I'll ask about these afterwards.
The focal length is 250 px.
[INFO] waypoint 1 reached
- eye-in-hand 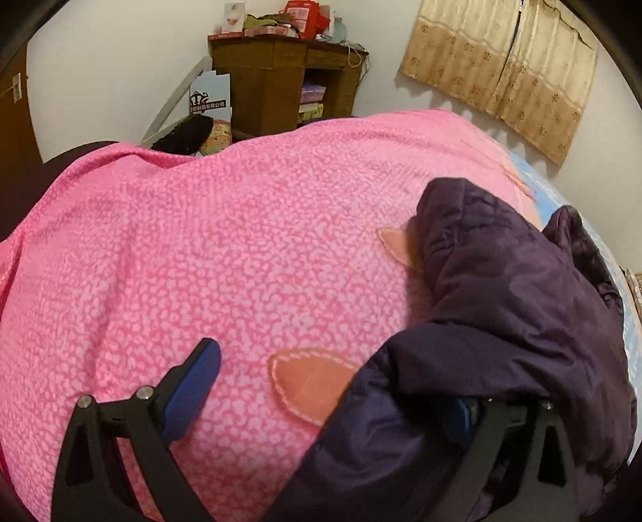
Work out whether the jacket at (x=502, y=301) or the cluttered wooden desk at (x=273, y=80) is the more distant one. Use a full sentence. Of the jacket at (x=502, y=301) and the cluttered wooden desk at (x=273, y=80), the more remote from the camera is the cluttered wooden desk.
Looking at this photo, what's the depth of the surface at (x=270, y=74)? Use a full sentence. Measured from the camera, the surface at (x=270, y=74) is 96.7 centimeters away.
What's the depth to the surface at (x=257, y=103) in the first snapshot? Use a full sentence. The distance between the camera and the surface at (x=257, y=103) in the first snapshot comes out to 112.1 centimeters.
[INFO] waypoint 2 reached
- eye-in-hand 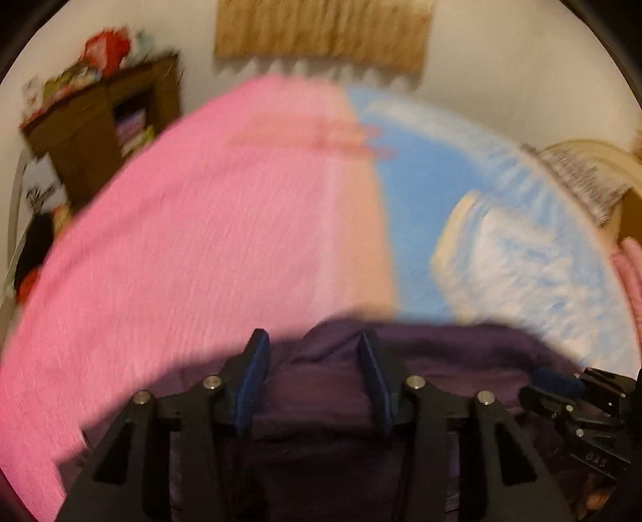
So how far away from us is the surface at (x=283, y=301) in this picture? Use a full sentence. From the lens, the surface at (x=283, y=301) is about 17.2 centimeters away.
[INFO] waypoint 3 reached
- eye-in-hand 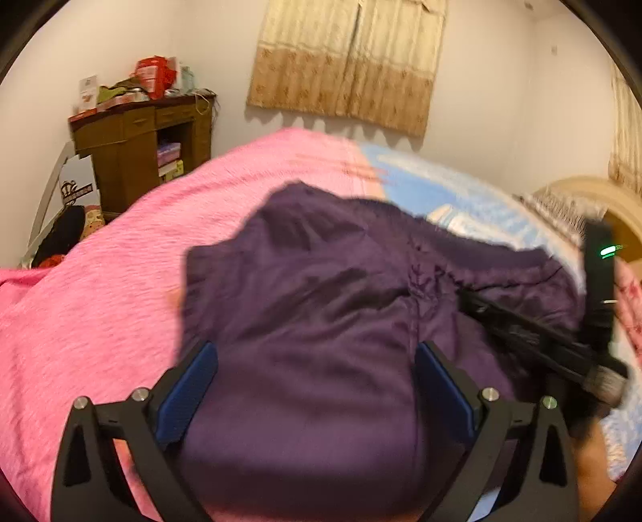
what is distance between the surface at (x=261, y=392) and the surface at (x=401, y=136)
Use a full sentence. In the real scene, the surface at (x=261, y=392) and the surface at (x=401, y=136) are separated by 216.6 centimeters, point to point.
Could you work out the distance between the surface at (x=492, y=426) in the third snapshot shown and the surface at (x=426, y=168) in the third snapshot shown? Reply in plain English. Straight-line distance, the surface at (x=492, y=426) in the third snapshot shown to the surface at (x=426, y=168) in the third snapshot shown: 103.3 centimeters.
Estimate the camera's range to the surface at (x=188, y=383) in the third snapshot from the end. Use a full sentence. The surface at (x=188, y=383) in the third snapshot from the end appears at a camera distance of 7.5 centimeters.
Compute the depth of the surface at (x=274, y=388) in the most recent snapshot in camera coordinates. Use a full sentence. Measured from the camera, the surface at (x=274, y=388) in the most recent snapshot is 10.4 centimeters away.
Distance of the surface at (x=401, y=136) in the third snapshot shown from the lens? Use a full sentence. Looking through the camera, the surface at (x=401, y=136) in the third snapshot shown is about 172.9 centimeters away.
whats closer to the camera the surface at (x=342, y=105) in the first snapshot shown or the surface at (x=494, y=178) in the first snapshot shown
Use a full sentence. Between the surface at (x=342, y=105) in the first snapshot shown and the surface at (x=494, y=178) in the first snapshot shown, the one that comes first in depth is the surface at (x=494, y=178) in the first snapshot shown.
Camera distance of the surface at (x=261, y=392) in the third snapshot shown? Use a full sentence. The distance between the lens and the surface at (x=261, y=392) in the third snapshot shown is 10.2 centimeters.
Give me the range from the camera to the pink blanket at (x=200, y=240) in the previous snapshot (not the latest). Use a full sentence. From the look of it, the pink blanket at (x=200, y=240) in the previous snapshot (not the latest) is 19.5 centimeters from the camera.
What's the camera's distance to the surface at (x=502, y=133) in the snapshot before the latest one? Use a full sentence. From the lens, the surface at (x=502, y=133) in the snapshot before the latest one is about 139.2 centimeters away.
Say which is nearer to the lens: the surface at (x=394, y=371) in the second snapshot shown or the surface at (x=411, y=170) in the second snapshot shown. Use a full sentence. The nearer to the camera, of the surface at (x=394, y=371) in the second snapshot shown and the surface at (x=411, y=170) in the second snapshot shown, is the surface at (x=394, y=371) in the second snapshot shown.
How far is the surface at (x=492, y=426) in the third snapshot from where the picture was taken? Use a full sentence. The surface at (x=492, y=426) in the third snapshot is at a depth of 4.7 centimeters.
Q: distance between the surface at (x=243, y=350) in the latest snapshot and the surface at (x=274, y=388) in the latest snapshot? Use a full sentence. A straight line from the surface at (x=243, y=350) in the latest snapshot to the surface at (x=274, y=388) in the latest snapshot would be 2.7 centimeters long.
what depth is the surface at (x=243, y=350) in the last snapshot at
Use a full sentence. The distance between the camera and the surface at (x=243, y=350) in the last snapshot comes out to 11.8 centimeters.
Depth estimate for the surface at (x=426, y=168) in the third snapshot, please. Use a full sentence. The camera sees the surface at (x=426, y=168) in the third snapshot at a depth of 86.6 centimeters.
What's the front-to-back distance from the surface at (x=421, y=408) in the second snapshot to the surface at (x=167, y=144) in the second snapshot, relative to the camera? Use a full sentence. The front-to-back separation from the surface at (x=421, y=408) in the second snapshot back to the surface at (x=167, y=144) in the second snapshot is 25.1 centimeters.
